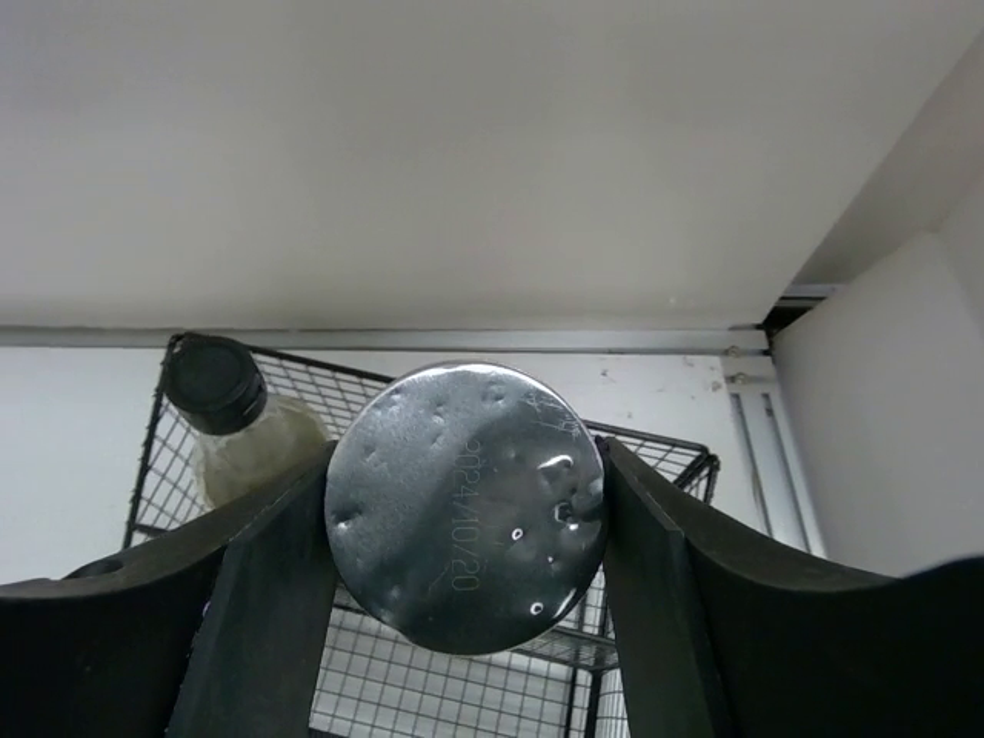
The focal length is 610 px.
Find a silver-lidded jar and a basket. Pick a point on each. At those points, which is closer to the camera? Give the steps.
Silver-lidded jar: at (466, 515), depth ≈ 11.5 cm
Basket: at (385, 684), depth ≈ 41.6 cm
Comparison: 11.5 < 41.6
Closer to the camera: silver-lidded jar
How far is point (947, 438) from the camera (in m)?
0.429
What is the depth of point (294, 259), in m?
0.482
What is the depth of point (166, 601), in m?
0.066
